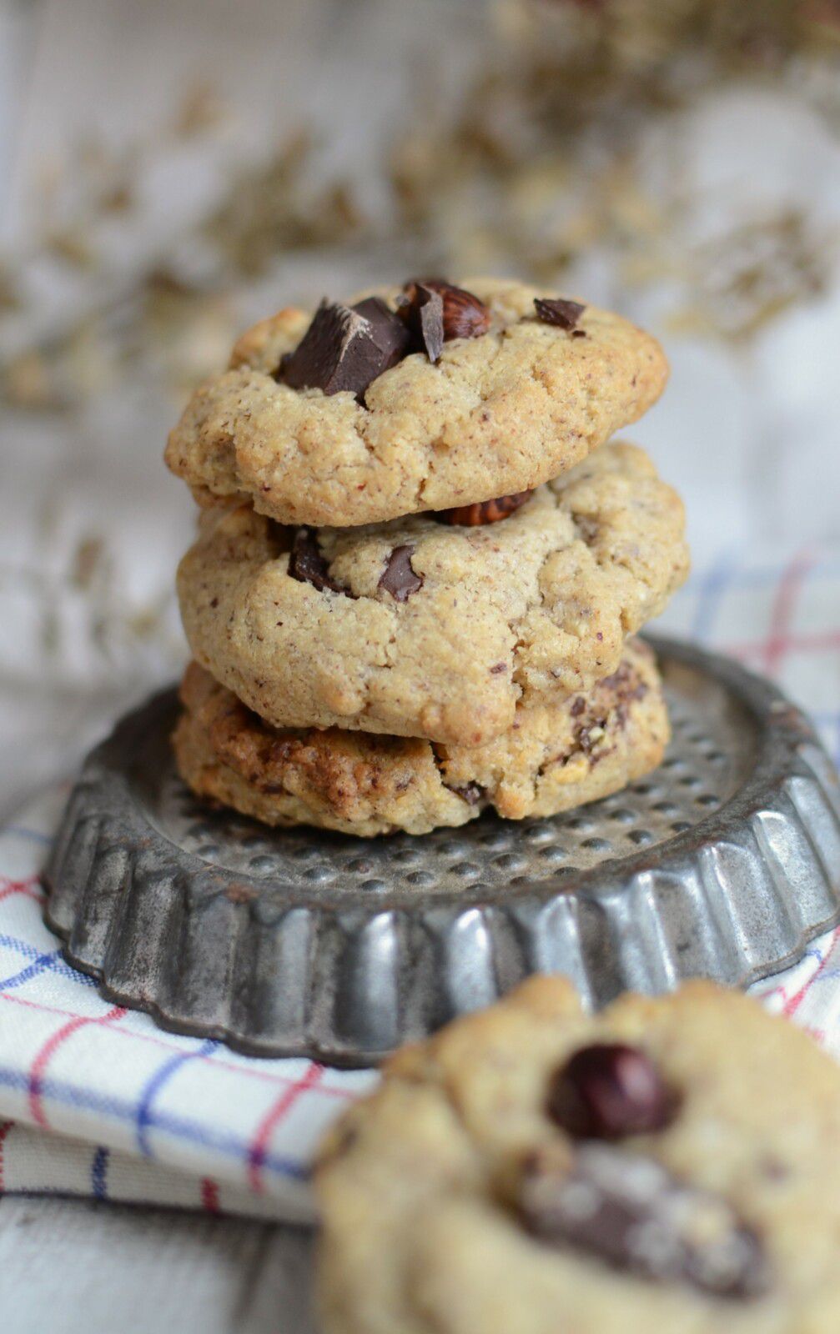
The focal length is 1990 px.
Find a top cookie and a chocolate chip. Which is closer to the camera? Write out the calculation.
Top cookie: at (414, 403), depth ≈ 27.6 cm
Chocolate chip: at (642, 1221), depth ≈ 21.8 cm
Comparison: 21.8 < 27.6
Closer to the camera: chocolate chip
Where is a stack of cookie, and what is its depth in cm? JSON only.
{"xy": [424, 560], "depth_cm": 28.4}
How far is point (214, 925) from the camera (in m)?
0.282
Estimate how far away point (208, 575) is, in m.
0.305
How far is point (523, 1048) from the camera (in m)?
0.242
